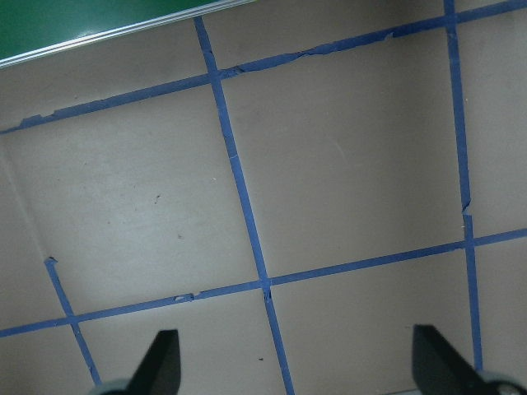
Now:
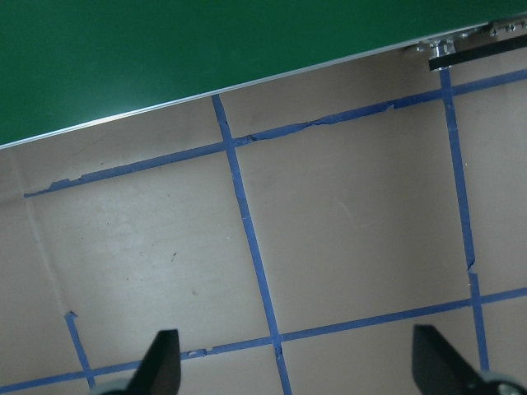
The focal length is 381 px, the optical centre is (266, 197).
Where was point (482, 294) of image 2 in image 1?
[475, 236]
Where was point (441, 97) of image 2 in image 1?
[444, 25]
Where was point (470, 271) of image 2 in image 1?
[465, 212]
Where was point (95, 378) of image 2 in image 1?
[80, 325]
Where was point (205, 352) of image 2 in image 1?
[192, 297]
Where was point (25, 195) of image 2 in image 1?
out of view
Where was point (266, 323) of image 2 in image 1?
[254, 267]
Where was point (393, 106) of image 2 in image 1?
[392, 35]
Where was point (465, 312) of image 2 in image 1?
[458, 254]
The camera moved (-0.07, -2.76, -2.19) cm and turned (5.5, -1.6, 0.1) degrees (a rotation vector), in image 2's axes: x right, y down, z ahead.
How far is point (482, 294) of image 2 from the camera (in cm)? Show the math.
Same point in image 1: (475, 236)
Lens distortion: small
Without the rotation = (475, 236) rotated by (-5.5, 1.6, -0.1) degrees = (492, 274)
Shift in y = 274 - 294 = -20 px
Pixels from centre = 274 - 197 = 77 px
Depth = (focal length * move down - pixels from centre * move ahead) / shift = (381 * (-2.76) - 77 * (-2.19)) / (-20) = (-1051.56 - (-168.63)) / (-20) = -882.93 / (-20) = 44.1 cm
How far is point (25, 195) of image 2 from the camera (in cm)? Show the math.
Same point in image 1: out of view, so can't triangulate
Estimated depth ≈ 44.6 cm
